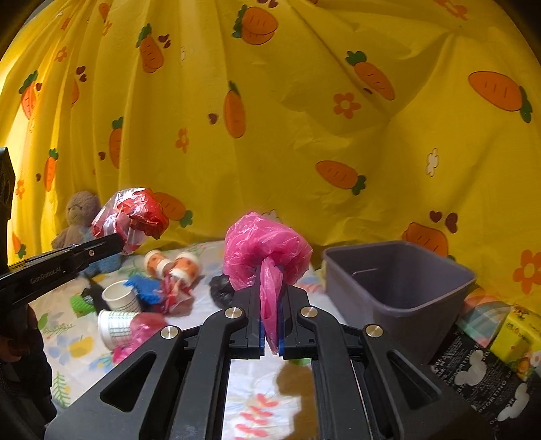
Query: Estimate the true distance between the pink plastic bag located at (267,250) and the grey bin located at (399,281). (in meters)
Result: 0.445 meters
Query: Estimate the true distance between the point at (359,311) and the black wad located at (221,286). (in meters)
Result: 0.235 meters
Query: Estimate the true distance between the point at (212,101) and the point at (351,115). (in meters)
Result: 0.395 meters
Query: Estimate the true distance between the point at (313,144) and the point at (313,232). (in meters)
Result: 0.272 meters
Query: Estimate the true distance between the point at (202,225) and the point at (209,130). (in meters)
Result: 0.301 meters
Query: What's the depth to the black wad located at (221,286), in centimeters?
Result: 35.7 centimeters
